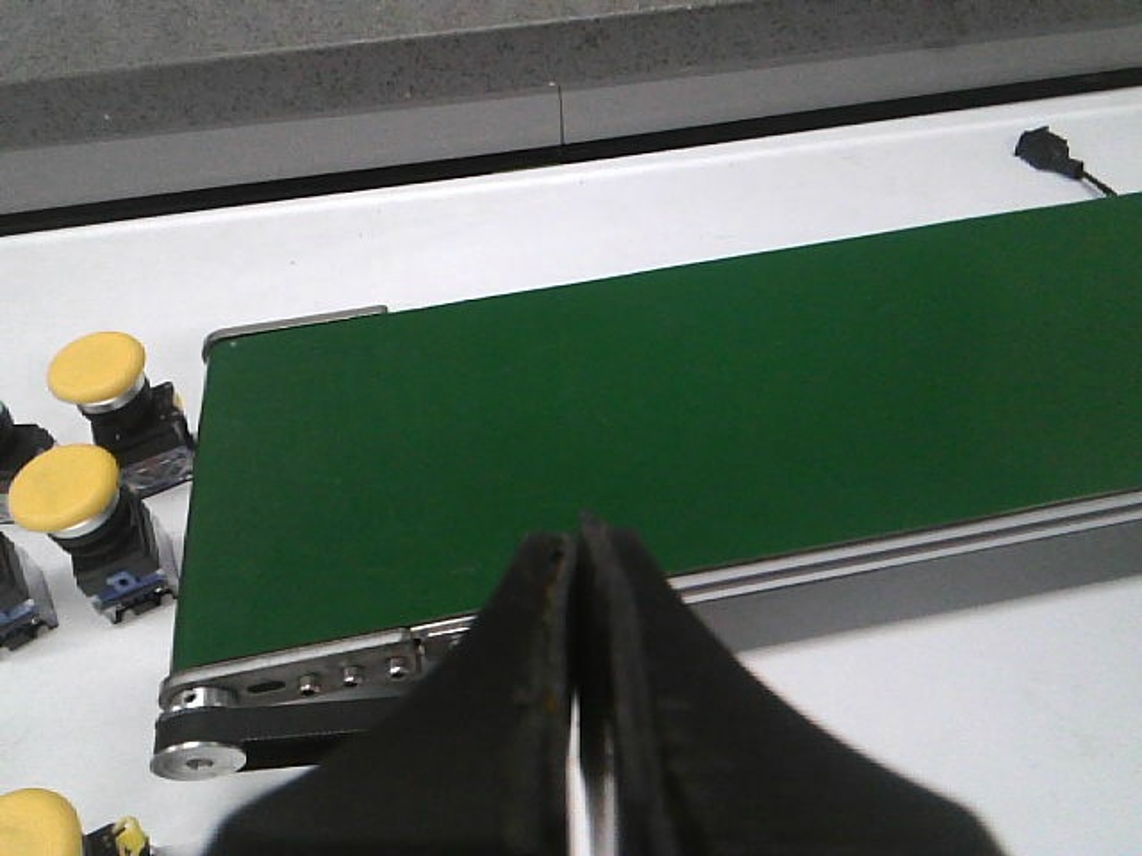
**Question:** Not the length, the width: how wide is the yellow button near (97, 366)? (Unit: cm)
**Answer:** 3.7 cm

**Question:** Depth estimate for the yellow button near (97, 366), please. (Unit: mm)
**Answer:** 361 mm

